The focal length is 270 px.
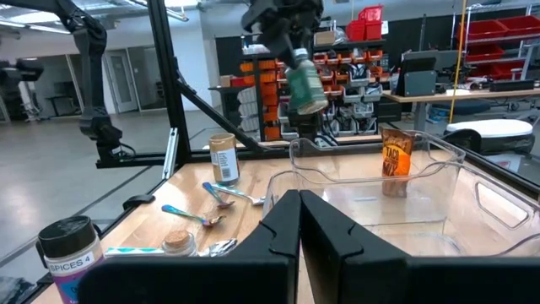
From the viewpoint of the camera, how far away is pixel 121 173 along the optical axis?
10.981ft

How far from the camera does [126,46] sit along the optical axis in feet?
16.19

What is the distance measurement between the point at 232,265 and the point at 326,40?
2.40 meters

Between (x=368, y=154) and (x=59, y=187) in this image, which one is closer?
(x=368, y=154)

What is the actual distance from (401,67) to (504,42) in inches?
96.78

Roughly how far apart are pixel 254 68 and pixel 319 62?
0.67 m

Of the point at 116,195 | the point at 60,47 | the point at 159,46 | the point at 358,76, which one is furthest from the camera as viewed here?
the point at 60,47

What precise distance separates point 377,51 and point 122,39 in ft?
15.23

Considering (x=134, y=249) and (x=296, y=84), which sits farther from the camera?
(x=296, y=84)

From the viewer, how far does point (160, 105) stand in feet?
17.65

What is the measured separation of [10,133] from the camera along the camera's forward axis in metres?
5.12

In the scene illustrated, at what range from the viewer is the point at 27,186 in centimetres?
316.7

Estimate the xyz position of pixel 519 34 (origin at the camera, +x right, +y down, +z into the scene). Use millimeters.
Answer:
(3071, -1481, 3356)

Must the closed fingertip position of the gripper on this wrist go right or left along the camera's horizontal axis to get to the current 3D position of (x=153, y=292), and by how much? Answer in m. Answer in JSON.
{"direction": "left", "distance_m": 0.026}

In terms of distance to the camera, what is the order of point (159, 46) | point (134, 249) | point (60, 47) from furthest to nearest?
point (60, 47) > point (159, 46) > point (134, 249)

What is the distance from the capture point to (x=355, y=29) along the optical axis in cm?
215.9

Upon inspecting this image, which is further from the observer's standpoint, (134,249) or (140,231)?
(140,231)

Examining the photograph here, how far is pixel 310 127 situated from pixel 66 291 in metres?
0.60

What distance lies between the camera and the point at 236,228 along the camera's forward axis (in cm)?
45.0

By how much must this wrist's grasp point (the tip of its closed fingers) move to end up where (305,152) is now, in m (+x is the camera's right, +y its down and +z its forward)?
(0.084, -0.022, 0.642)

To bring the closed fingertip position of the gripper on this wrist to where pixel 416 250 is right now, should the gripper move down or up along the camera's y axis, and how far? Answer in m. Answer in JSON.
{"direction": "down", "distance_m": 0.109}

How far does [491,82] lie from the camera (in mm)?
2198

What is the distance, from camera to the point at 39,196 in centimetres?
284.6

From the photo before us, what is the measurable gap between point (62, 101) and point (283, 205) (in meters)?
6.36

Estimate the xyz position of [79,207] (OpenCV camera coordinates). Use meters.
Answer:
(-1.797, 0.502, 2.529)

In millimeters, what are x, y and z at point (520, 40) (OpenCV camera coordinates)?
(3114, -1422, 3391)

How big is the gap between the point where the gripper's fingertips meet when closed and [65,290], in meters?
0.30
